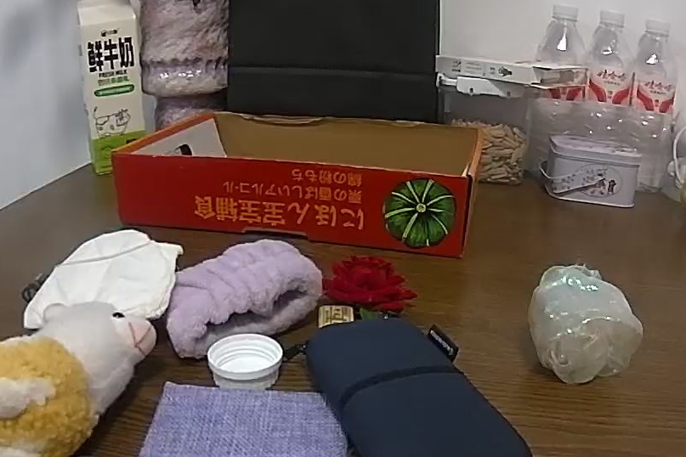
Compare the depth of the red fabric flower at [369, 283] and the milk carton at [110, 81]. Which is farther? Probably the milk carton.
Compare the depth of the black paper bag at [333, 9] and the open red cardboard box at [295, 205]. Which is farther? Probably the black paper bag.
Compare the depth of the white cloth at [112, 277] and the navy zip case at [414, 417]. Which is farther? Probably the white cloth.
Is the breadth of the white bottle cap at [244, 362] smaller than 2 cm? Nope
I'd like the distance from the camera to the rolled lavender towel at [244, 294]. Estimated at 36 cm.
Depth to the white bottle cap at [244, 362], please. 34 cm from the camera.
